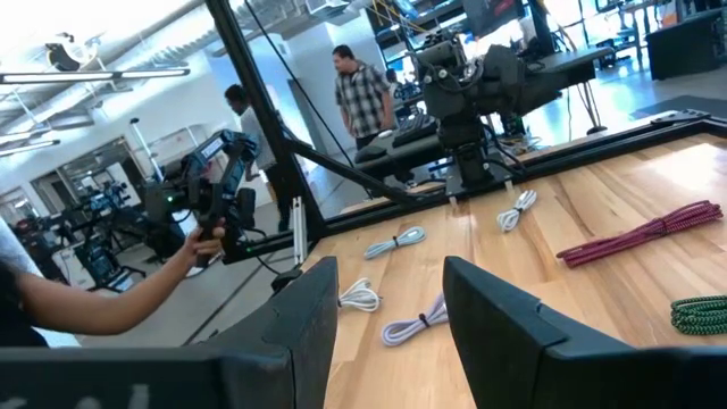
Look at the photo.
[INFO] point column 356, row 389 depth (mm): 361
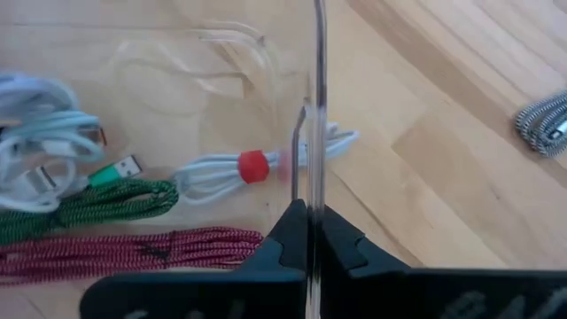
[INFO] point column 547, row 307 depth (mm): 36
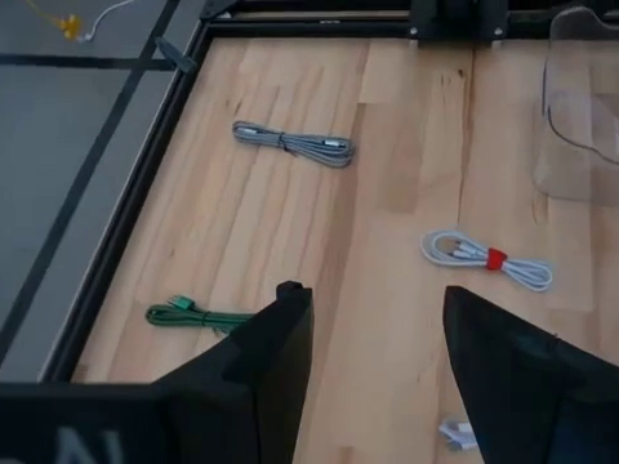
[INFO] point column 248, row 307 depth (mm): 459
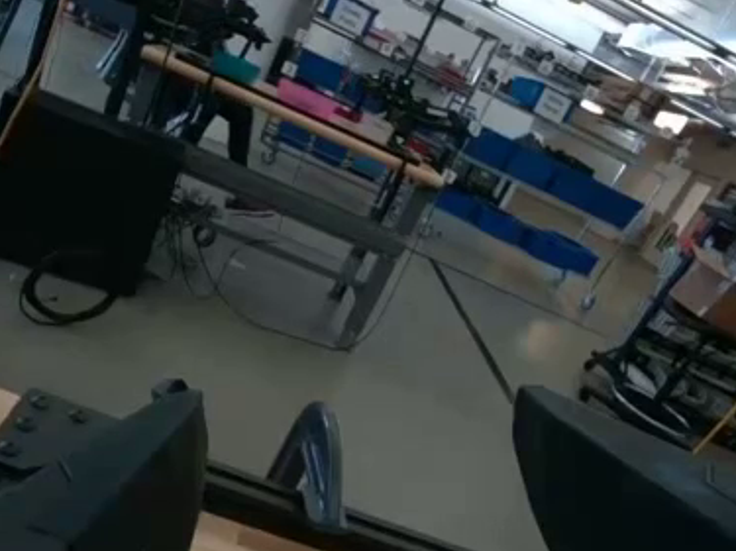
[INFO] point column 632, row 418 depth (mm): 3631
